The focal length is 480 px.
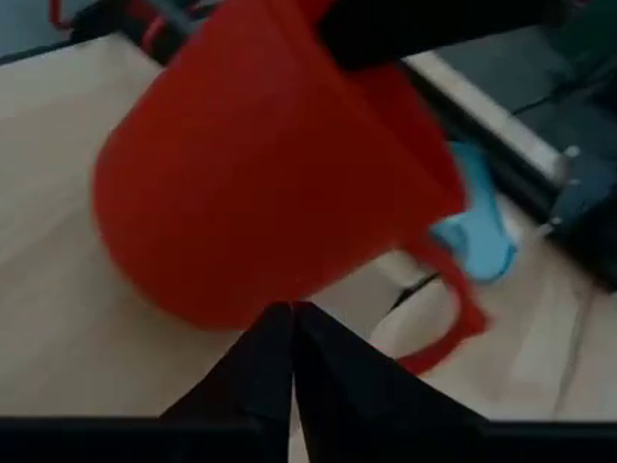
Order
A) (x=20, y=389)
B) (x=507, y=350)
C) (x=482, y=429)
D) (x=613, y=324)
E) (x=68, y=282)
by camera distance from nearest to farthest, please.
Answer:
(x=482, y=429), (x=20, y=389), (x=68, y=282), (x=507, y=350), (x=613, y=324)

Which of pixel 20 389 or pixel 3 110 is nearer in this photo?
pixel 20 389

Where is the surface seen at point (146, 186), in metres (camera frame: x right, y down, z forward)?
(-0.047, -0.013, 0.136)

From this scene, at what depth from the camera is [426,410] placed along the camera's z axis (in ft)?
0.202

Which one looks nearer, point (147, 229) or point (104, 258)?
point (147, 229)

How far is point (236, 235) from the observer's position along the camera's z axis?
131 millimetres

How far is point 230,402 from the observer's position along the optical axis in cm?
6.1

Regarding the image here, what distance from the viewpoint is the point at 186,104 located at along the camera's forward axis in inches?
5.07

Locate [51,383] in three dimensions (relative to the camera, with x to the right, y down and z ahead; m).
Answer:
(-0.080, 0.047, 0.140)

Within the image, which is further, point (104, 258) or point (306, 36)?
point (104, 258)

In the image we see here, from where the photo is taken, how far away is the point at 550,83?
10.707 feet

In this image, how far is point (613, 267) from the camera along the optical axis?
581 mm

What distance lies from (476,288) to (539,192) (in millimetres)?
202

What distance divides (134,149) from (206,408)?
10.0cm

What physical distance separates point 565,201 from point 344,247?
1.851 ft

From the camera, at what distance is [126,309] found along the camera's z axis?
0.164 m

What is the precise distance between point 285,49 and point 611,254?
587 millimetres

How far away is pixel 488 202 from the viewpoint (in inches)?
21.33

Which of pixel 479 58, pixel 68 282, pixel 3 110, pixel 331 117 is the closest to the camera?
pixel 331 117

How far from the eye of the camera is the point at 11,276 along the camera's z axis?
0.153 meters

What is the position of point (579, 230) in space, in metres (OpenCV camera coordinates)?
(0.309, 0.000, 0.587)

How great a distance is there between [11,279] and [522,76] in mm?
3478

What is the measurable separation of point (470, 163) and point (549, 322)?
0.613 feet
